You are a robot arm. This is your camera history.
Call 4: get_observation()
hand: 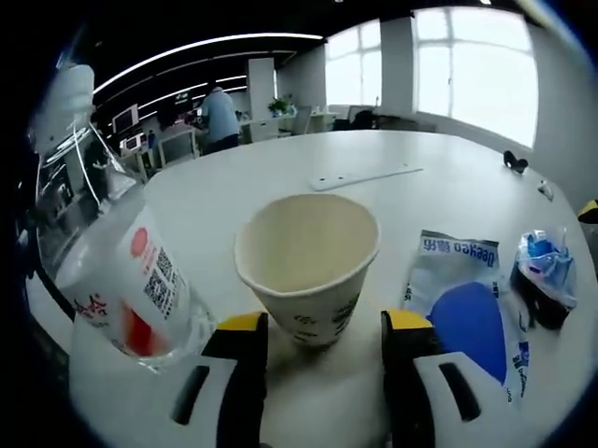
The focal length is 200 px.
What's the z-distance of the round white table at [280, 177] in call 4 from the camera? The round white table at [280, 177] in call 4 sits about 37.3 cm away.
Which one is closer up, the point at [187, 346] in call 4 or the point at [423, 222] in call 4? The point at [187, 346] in call 4 is nearer.
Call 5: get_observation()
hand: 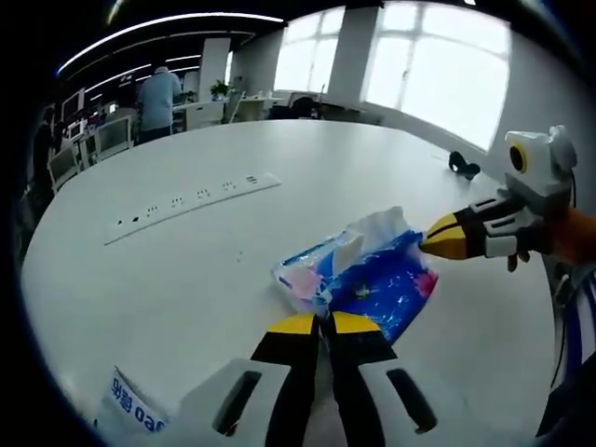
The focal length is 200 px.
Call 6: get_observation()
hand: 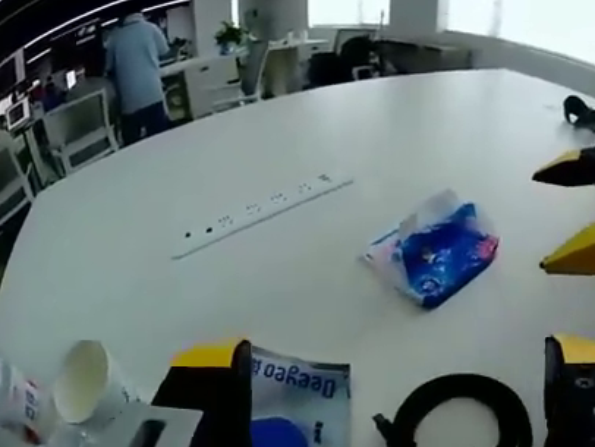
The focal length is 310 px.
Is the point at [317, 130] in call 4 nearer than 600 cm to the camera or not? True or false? True.
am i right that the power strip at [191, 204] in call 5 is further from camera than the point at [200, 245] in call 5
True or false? True.
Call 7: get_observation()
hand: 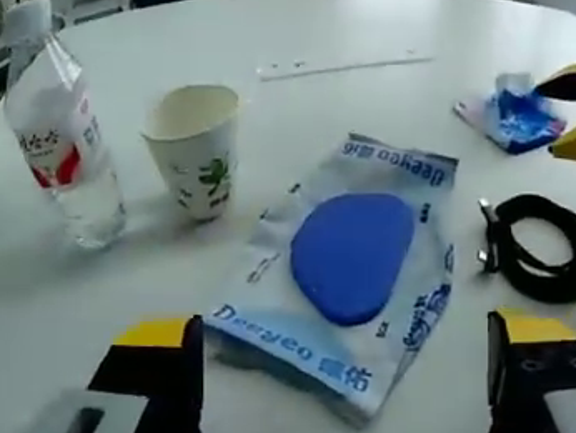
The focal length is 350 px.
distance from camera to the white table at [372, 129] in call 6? About 64.2 cm.
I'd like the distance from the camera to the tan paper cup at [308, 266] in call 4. The camera is 12.6 cm from the tan paper cup at [308, 266] in call 4.
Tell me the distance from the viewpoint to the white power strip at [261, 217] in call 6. Approximately 43.2 cm.
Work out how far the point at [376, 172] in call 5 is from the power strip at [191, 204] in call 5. Estimated: 37.0 cm.
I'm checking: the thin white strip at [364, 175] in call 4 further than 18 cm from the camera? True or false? True.
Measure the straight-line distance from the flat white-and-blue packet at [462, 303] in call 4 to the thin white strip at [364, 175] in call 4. I'd say 29.9 cm.
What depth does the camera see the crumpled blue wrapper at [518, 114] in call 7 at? Roughly 34.5 cm from the viewpoint.
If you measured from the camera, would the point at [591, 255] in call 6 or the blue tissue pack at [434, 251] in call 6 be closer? The point at [591, 255] in call 6 is the nearer one.
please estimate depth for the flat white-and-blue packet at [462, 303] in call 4 Depth: 11.9 cm.
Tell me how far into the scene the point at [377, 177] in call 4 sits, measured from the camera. 35.8 cm.
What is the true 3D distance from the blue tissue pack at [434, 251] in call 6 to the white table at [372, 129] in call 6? It comes to 40.9 cm.
